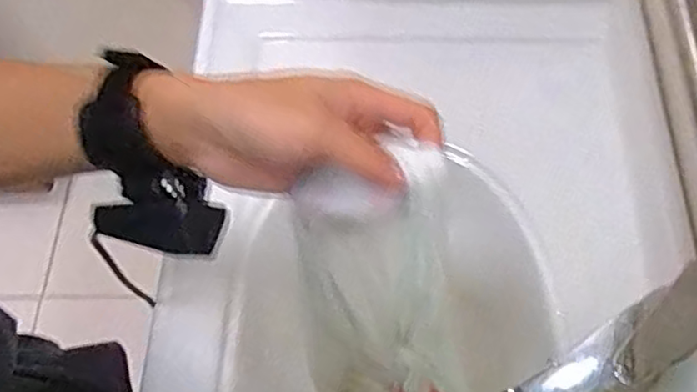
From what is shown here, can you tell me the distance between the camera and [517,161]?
635 millimetres

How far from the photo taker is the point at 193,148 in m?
0.322

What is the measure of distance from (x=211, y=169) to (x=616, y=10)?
508mm

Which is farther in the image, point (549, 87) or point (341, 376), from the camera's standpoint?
point (549, 87)

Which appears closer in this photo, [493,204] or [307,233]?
[307,233]

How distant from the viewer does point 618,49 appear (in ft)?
2.127

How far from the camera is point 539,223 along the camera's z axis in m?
0.592

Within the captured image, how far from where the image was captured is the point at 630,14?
2.128 feet

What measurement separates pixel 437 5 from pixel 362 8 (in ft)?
0.268

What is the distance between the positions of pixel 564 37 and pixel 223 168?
47.5 centimetres

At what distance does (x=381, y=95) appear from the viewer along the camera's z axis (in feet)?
1.069

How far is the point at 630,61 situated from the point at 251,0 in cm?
41.0

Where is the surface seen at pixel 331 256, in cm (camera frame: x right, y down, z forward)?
(-0.9, 3.5, 36.7)

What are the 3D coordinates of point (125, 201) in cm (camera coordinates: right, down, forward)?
(-12.0, 0.4, 36.3)

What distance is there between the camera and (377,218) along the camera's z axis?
13.09 inches

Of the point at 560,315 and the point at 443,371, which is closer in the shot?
the point at 443,371

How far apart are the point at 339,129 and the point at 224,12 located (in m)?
0.473

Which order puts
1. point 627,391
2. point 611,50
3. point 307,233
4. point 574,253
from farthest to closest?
point 611,50, point 574,253, point 627,391, point 307,233

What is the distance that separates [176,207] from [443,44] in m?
0.437

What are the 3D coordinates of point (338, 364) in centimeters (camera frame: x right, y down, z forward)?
(-0.8, 14.0, 52.8)

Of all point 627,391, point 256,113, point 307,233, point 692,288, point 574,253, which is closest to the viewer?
point 256,113

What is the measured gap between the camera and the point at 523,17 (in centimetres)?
69.1

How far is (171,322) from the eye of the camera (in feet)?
1.821
